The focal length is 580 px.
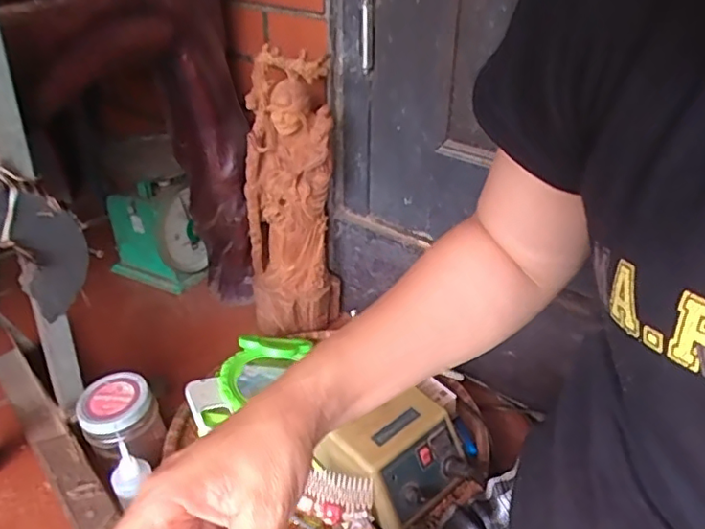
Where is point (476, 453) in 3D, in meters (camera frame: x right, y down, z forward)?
(0.133, 0.203, 0.619)

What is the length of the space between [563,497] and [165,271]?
0.696 meters

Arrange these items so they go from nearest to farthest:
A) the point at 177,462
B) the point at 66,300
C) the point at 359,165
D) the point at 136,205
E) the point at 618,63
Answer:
1. the point at 618,63
2. the point at 177,462
3. the point at 66,300
4. the point at 359,165
5. the point at 136,205

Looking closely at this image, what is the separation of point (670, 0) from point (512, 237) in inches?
7.47

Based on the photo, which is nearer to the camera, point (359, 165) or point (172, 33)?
point (172, 33)

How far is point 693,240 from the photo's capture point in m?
0.184

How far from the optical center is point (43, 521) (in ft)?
1.852

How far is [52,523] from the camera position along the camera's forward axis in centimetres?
56.4

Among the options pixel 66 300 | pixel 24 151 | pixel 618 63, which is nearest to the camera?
pixel 618 63

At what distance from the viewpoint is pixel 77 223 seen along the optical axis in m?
0.497

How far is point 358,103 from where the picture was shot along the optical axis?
0.692 m

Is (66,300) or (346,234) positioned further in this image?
(346,234)

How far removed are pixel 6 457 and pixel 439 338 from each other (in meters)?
0.536

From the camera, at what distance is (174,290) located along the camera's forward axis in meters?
0.885

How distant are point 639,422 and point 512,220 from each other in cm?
15.6

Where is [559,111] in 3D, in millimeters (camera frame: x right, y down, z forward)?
(89, -66, 248)

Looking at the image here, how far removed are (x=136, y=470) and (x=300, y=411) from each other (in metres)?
0.341

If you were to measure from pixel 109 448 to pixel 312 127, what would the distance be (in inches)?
15.61

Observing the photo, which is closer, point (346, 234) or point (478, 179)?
point (478, 179)

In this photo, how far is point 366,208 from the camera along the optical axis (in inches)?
30.03

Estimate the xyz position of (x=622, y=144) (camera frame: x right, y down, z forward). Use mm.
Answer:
(99, -44, 211)

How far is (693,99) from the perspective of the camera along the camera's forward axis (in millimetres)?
188

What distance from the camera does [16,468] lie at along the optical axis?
0.610 m
